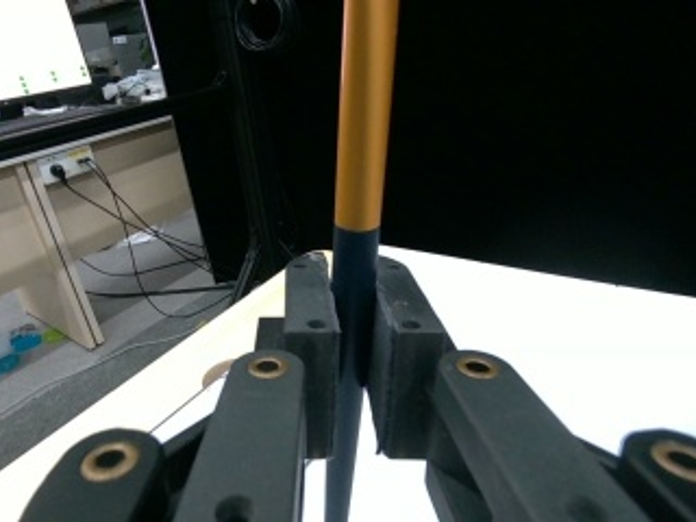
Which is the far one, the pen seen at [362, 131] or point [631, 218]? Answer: Point [631, 218] sits farther back.
